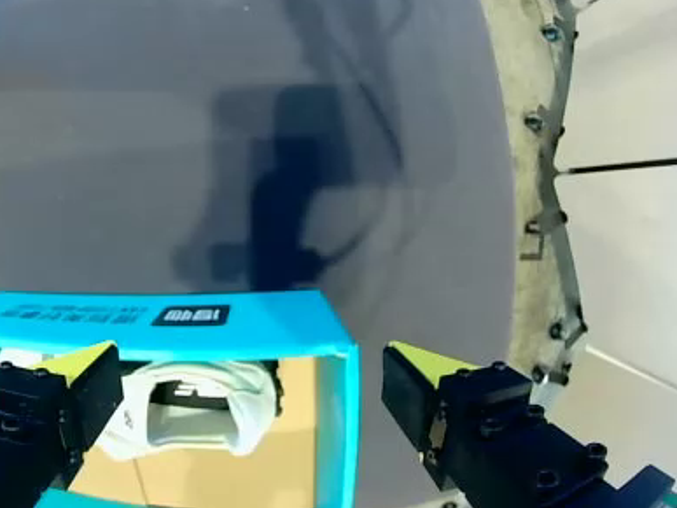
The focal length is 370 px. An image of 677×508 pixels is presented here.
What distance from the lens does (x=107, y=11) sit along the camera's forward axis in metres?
0.27

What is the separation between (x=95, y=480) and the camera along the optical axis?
0.33 meters

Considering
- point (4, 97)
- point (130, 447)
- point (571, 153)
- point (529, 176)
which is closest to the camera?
point (130, 447)

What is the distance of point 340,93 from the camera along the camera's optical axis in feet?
1.11

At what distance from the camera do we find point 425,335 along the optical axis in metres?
0.39

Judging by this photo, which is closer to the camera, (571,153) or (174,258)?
(174,258)

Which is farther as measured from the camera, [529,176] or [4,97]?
[529,176]

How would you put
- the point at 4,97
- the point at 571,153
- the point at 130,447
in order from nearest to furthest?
the point at 130,447 < the point at 4,97 < the point at 571,153

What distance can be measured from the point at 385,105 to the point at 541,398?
1.57 m

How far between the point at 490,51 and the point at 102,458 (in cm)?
66.7

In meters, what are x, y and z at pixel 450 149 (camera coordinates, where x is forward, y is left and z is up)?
(0.368, -0.122, 0.104)

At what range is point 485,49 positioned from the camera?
1.203ft

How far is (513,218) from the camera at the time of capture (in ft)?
1.30

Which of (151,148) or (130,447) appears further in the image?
(151,148)

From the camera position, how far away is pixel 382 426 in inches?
15.46

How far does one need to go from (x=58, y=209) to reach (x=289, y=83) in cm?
26.9

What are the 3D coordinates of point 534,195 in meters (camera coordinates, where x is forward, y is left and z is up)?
(1.234, -0.743, 0.188)

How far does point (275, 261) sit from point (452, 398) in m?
0.28

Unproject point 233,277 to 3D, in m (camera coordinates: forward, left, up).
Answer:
(0.338, 0.098, -0.023)

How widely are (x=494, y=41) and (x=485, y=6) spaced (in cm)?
15.6

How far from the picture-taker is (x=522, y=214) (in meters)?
1.23

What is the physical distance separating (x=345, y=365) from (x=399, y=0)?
36.8 cm

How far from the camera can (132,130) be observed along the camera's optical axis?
0.30 meters
